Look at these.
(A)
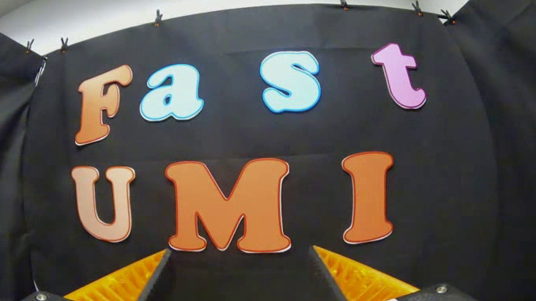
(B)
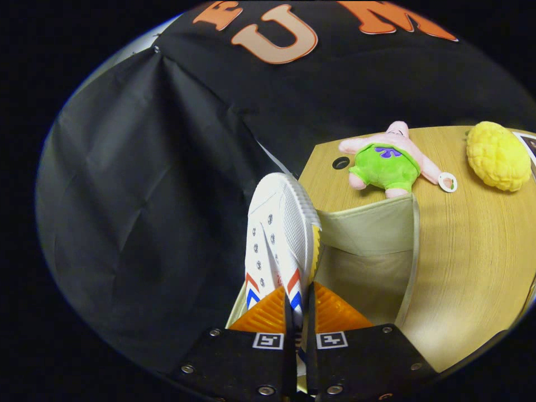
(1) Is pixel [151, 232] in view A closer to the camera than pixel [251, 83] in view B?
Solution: No.
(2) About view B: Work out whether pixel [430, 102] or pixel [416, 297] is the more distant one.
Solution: pixel [430, 102]
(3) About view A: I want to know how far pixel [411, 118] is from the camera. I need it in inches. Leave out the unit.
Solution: 34.3
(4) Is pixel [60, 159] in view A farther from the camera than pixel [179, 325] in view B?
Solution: Yes.
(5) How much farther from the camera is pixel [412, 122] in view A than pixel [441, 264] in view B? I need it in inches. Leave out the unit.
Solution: 27.0
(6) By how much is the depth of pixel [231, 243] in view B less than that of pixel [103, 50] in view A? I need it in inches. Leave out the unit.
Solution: 7.2
